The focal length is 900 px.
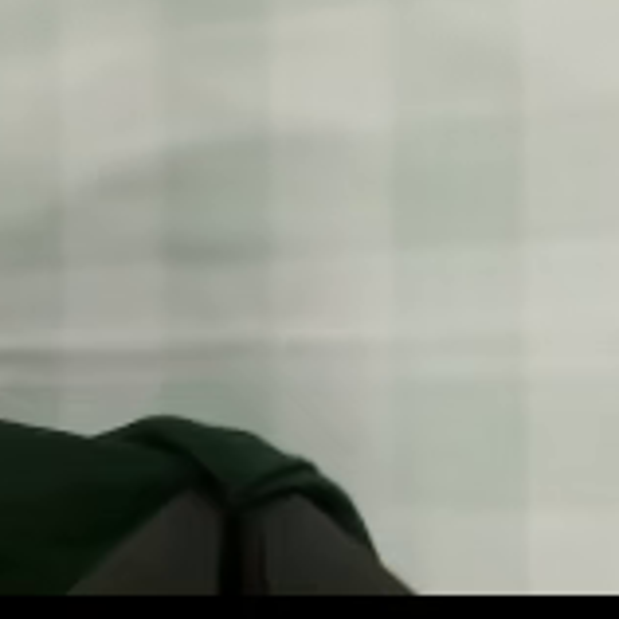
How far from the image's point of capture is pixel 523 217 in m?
0.281

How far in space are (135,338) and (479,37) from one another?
5.90 inches

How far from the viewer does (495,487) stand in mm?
281

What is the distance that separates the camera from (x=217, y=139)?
30.4cm

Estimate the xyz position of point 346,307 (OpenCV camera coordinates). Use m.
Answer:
(0.012, -0.001, 0.293)

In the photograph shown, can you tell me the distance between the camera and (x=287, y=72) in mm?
299

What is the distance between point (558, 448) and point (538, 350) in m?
0.030

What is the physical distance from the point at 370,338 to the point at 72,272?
0.359ft

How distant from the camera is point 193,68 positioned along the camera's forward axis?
307 millimetres

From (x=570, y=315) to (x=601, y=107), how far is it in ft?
0.204

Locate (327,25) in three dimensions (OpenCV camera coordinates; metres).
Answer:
(0.006, -0.093, 0.296)

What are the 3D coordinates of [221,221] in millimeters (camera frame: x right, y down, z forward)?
(-30, -30, 303)

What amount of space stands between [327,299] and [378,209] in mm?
33

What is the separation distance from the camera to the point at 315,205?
0.971 feet

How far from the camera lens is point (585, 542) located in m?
0.275

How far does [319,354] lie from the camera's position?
29.5 centimetres

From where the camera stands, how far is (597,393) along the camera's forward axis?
0.275 metres

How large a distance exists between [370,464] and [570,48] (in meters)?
0.141
